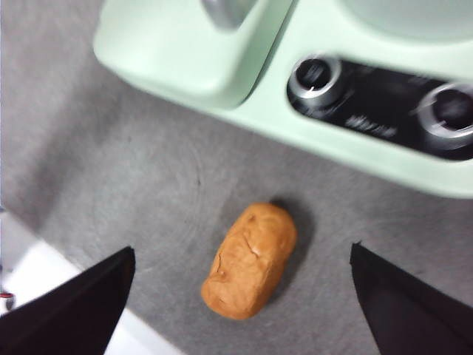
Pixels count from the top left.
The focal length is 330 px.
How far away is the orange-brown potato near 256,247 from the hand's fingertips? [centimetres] 12.4 cm
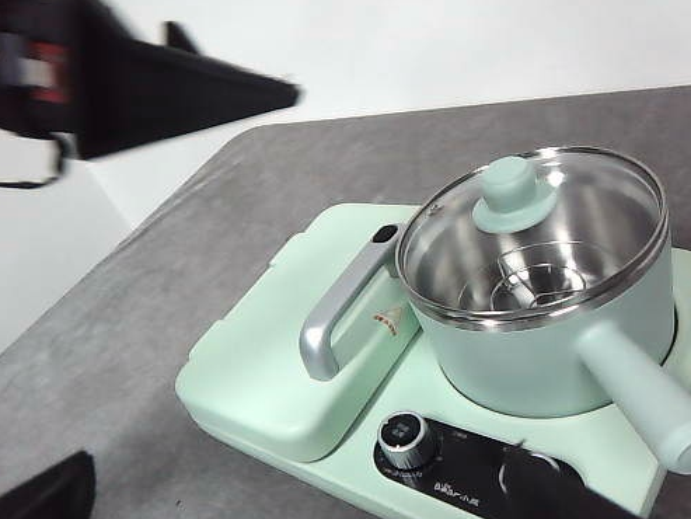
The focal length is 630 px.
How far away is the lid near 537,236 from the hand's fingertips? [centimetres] 31.1 cm
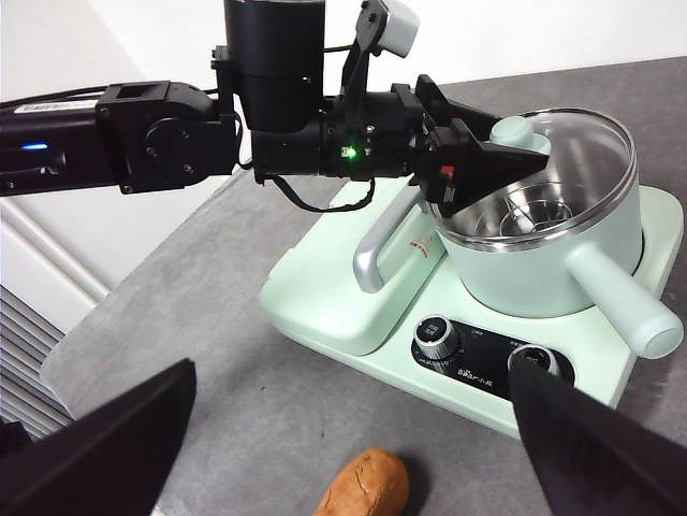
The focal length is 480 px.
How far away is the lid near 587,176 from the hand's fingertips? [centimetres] 34.4 cm
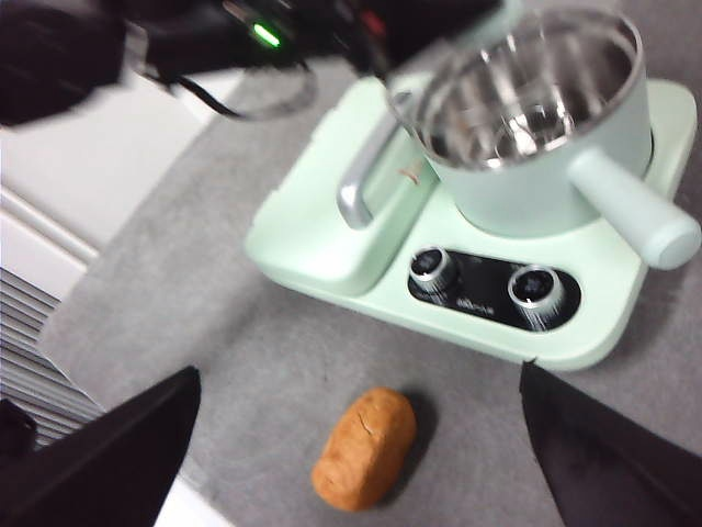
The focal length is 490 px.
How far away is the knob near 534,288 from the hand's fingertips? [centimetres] 23.4 cm
